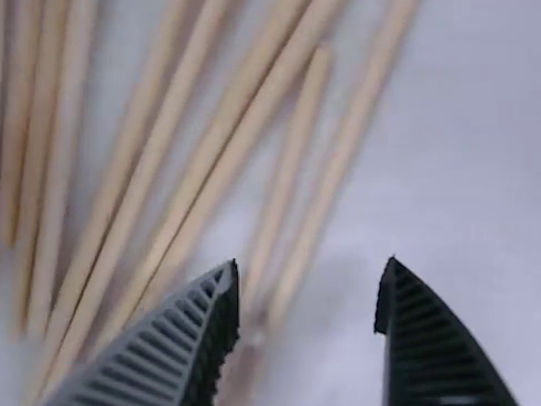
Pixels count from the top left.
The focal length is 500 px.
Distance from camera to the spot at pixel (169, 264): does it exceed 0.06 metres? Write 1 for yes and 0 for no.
1

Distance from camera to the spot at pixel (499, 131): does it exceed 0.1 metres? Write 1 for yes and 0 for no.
1

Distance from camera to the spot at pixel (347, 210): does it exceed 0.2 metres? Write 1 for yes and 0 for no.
0

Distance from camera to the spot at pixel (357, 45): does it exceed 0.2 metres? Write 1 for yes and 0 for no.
0

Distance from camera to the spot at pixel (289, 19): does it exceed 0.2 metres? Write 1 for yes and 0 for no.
0

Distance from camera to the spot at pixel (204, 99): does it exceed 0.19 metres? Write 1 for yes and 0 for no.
0

